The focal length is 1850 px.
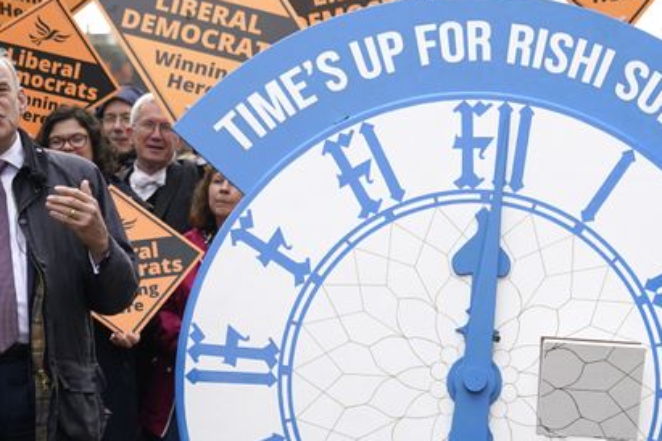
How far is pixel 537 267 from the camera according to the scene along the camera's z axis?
6496mm

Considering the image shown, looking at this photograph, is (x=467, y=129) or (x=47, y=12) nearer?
(x=467, y=129)

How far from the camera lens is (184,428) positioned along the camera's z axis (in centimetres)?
648

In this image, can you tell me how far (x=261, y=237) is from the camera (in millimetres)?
6543

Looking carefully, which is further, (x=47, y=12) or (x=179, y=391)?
(x=47, y=12)

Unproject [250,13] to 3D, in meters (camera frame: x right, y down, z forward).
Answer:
(-0.34, -0.88, 7.95)

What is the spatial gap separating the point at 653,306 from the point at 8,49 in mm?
3374

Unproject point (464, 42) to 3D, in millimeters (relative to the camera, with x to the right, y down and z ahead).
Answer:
(477, -633, 6624)

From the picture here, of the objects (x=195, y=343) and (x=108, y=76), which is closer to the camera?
(x=195, y=343)

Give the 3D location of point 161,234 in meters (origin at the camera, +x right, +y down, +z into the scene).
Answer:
(-0.66, 0.06, 7.32)

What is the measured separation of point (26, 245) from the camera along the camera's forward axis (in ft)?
17.9

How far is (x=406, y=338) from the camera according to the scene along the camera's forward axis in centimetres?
653

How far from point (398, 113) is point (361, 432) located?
3.71 feet

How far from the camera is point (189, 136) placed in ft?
21.7

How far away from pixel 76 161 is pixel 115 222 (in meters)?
0.23

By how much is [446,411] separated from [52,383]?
1680mm

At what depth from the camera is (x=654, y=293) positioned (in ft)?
21.2

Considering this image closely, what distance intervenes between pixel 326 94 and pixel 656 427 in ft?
5.46

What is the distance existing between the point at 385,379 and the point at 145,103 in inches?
89.4

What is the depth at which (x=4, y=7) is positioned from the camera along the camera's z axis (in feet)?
28.8

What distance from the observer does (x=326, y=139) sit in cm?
654
